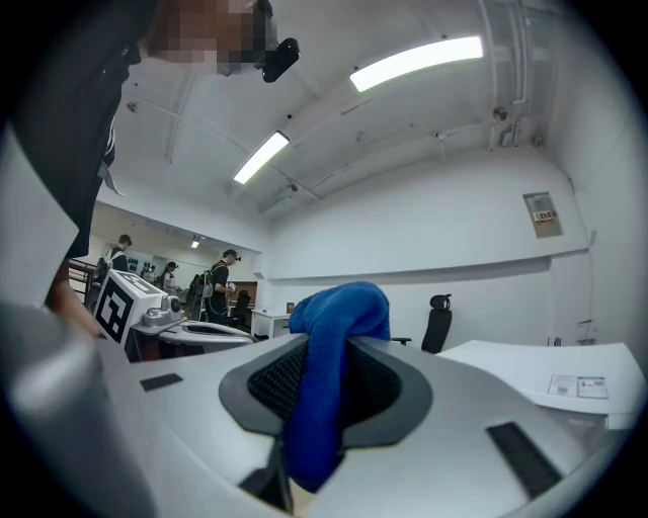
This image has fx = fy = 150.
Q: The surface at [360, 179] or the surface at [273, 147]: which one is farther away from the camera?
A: the surface at [360, 179]
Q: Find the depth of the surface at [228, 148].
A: approx. 6.8 feet
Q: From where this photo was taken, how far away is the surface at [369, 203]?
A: approx. 7.4 feet
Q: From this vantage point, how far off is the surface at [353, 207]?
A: approx. 8.0 feet
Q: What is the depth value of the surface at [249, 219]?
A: approx. 11.3 feet
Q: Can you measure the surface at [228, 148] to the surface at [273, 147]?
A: approx. 4.3 feet
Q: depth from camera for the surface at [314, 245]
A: approx. 9.2 feet
